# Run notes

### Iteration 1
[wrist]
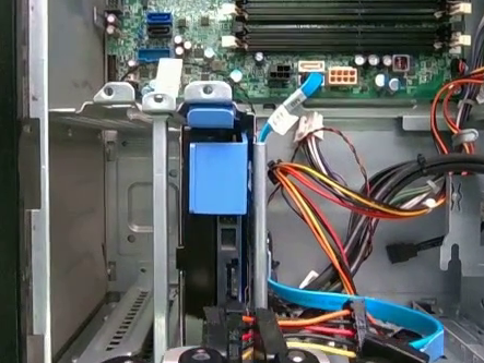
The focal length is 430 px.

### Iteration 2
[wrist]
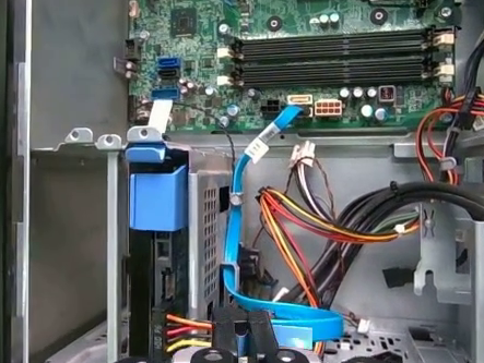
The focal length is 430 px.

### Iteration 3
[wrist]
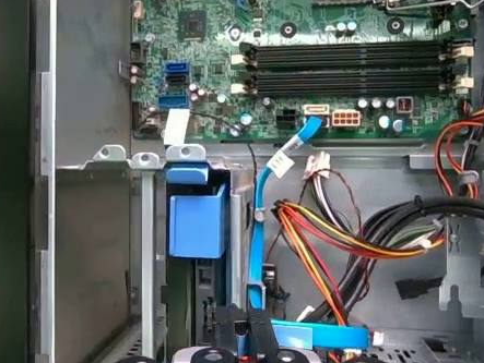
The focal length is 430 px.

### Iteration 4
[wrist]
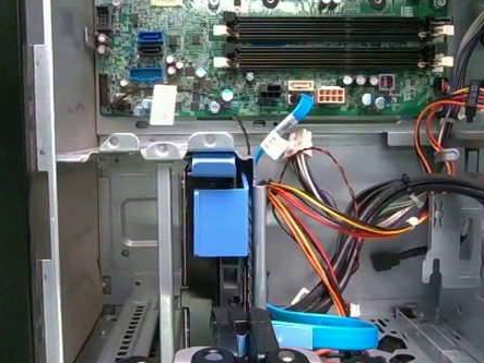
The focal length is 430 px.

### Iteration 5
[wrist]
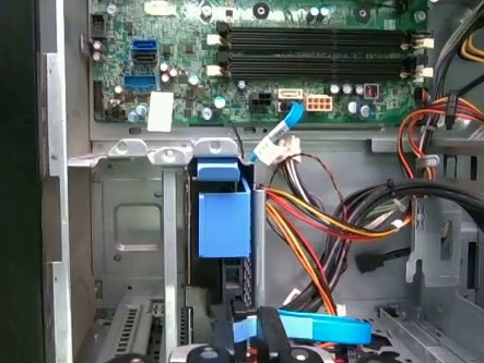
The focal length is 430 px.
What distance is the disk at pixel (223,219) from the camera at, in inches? 6.8 inches
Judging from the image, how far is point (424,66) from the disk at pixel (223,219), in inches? 8.5 inches
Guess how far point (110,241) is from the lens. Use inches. 12.6 inches
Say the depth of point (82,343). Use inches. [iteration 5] 10.4 inches
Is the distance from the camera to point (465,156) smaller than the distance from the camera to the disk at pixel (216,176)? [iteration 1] no
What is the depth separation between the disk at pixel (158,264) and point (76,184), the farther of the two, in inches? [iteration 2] 3.1 inches
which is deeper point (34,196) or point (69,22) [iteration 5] point (69,22)
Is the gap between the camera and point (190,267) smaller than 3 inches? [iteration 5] no
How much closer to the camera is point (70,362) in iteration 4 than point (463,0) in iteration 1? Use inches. 2.4 inches
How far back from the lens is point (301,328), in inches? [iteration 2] 6.4 inches
